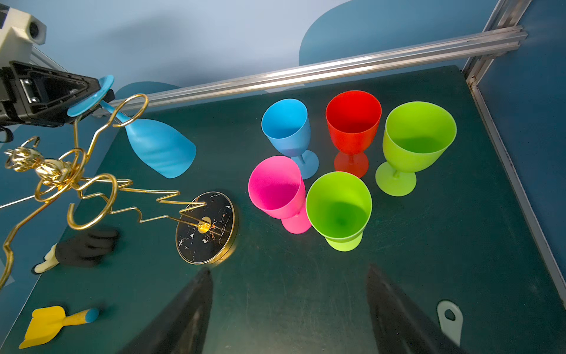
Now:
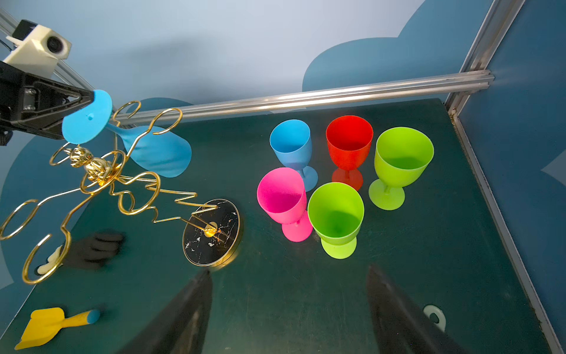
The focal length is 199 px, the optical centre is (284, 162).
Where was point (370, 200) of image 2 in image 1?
[377, 186]
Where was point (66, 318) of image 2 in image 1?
[67, 316]
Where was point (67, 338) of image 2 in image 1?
[68, 337]
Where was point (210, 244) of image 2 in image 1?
[205, 241]
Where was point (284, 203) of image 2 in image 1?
[280, 197]
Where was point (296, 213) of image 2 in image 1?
[294, 206]
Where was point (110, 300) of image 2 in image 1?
[108, 297]
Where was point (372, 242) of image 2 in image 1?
[380, 232]
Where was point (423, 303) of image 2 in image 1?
[437, 299]
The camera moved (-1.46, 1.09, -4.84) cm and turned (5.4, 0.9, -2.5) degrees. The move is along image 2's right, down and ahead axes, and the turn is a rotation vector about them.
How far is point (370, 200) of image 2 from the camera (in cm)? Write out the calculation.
Same point in image 1: (377, 186)
Lens distortion: small
Corrected for the turn = (377, 186) rotated by (-5.4, -0.9, 2.5) degrees = (373, 209)
Shift in y = 209 - 200 = 9 px, too small to triangulate
Depth by eye ~ 45.8 cm
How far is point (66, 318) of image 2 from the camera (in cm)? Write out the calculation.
Same point in image 1: (67, 316)
Lens distortion: small, but non-square pixels can throw off triangulation
Depth by eye ~ 49.2 cm
